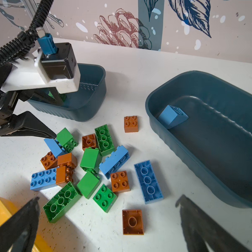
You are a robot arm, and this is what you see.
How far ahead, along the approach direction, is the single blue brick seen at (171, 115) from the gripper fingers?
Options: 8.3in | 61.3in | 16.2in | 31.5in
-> 8.3in
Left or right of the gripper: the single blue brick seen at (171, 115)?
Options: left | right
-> right
